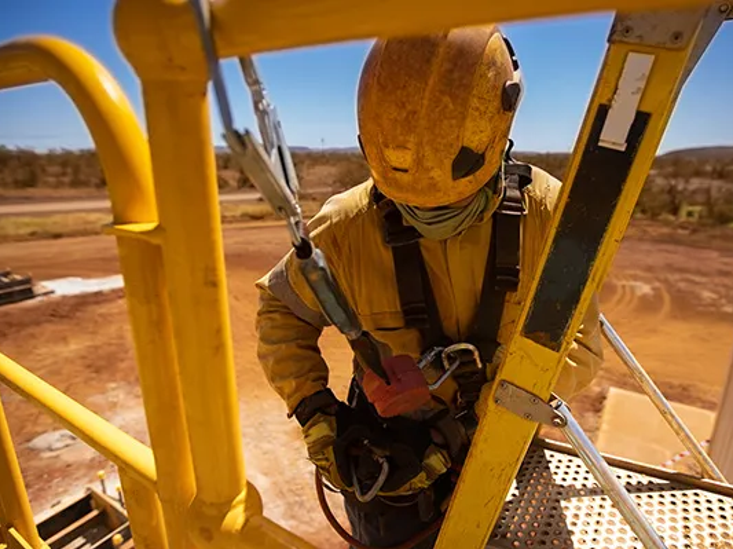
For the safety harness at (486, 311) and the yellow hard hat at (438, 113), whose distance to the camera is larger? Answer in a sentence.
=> The farther one is the safety harness.
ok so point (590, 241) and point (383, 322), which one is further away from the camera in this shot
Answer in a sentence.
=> The farther one is point (383, 322).
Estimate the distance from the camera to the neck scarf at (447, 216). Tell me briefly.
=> 0.924 m from the camera.
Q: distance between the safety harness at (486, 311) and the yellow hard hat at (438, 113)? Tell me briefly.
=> Looks like 0.347 m.
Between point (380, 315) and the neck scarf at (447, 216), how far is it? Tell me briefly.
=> Looks like 0.220 m.
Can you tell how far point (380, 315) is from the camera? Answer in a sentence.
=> It's roughly 1.025 m from the lens.
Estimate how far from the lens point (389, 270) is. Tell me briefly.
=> 1.009 m, roughly.
